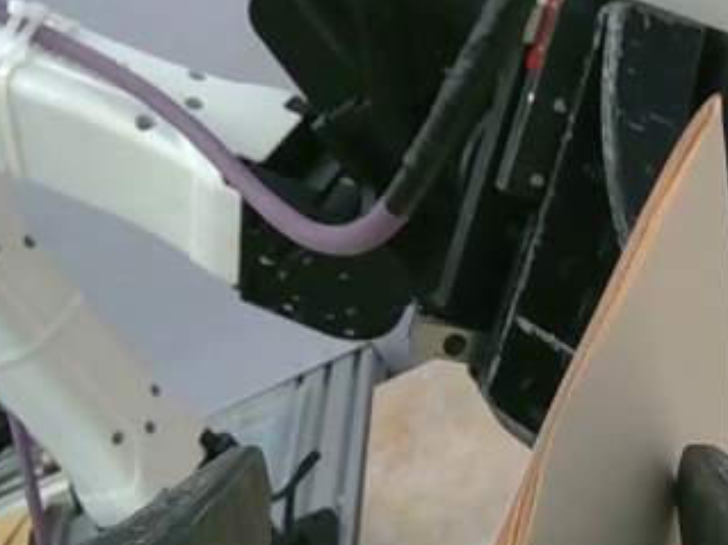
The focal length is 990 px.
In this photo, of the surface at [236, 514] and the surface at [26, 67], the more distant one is the surface at [26, 67].
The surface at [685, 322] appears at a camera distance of 14.4 cm.
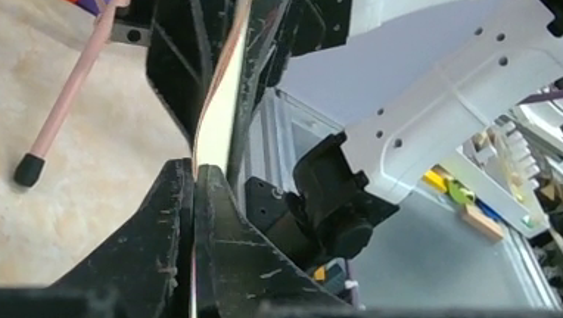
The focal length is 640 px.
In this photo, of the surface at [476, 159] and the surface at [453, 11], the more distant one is the surface at [476, 159].
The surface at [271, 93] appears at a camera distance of 89.1 cm.
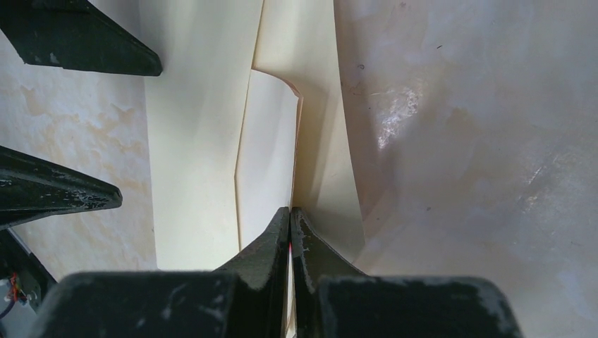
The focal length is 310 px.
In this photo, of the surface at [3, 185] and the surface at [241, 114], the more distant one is the surface at [241, 114].
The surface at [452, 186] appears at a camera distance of 12.2 cm.
